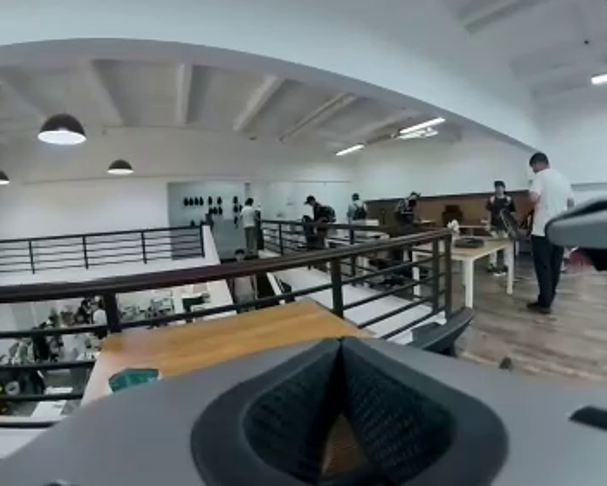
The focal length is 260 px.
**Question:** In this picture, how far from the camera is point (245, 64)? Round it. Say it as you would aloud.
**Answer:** one hundred thirty-five centimetres

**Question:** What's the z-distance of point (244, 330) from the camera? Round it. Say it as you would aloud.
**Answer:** one hundred fourteen centimetres

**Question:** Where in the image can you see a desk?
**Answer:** (216, 343)

